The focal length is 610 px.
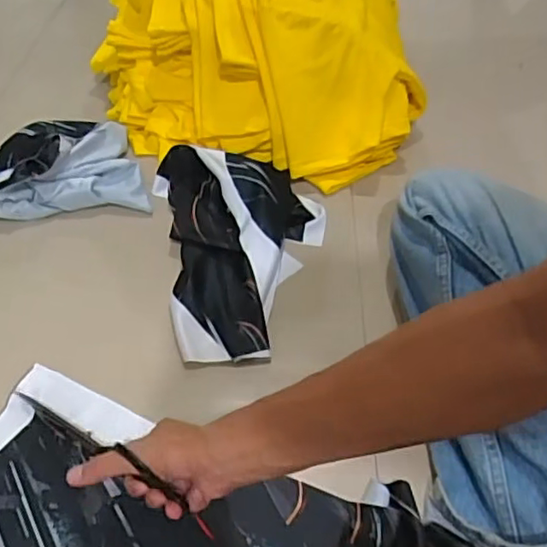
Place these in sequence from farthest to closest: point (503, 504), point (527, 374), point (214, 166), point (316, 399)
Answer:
point (214, 166)
point (503, 504)
point (316, 399)
point (527, 374)

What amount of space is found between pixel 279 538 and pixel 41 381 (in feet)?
0.937

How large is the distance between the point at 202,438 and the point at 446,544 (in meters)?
0.236

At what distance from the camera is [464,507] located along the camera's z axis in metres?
0.581

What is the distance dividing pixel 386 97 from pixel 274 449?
0.599 metres

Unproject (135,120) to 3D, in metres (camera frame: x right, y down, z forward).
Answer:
(-0.217, -0.242, 0.927)

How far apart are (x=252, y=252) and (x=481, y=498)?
1.165ft

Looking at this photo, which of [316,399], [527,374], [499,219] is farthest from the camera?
[499,219]

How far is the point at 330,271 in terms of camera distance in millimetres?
795

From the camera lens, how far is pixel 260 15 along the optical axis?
0.794 meters

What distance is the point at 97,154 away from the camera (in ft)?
2.807

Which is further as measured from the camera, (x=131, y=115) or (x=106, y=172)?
(x=131, y=115)

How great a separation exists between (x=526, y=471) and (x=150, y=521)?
1.092 feet

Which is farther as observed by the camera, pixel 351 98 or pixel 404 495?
pixel 351 98

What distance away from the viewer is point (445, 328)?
0.399 meters

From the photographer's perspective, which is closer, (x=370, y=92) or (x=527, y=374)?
(x=527, y=374)

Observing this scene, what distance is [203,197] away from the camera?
2.639 feet

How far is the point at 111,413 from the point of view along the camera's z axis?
628 mm

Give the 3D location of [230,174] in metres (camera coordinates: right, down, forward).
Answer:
(-0.058, -0.132, 0.801)

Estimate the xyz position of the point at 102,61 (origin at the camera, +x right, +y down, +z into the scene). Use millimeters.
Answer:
(-289, -360, 984)

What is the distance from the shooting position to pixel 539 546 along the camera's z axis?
0.513 m

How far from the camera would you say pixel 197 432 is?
48.8 cm

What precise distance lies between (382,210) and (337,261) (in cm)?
10.8
